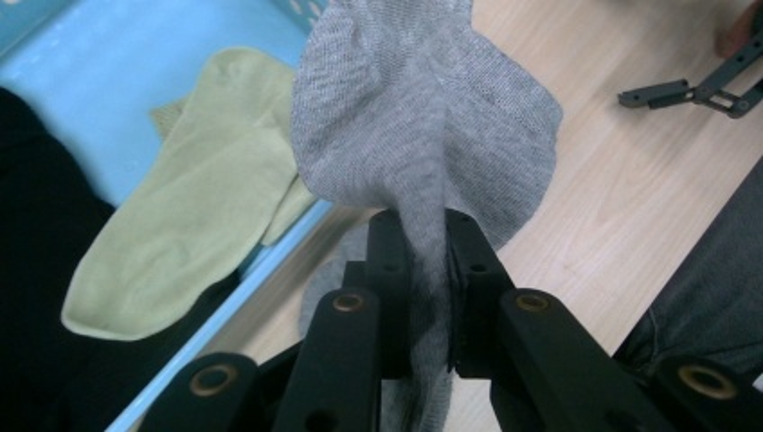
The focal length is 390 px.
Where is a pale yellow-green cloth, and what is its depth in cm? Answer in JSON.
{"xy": [211, 204], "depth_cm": 22.8}
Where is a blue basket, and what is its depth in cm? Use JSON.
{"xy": [105, 58], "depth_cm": 23.2}
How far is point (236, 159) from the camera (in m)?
0.230
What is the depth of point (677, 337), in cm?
40.9
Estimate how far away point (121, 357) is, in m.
0.209
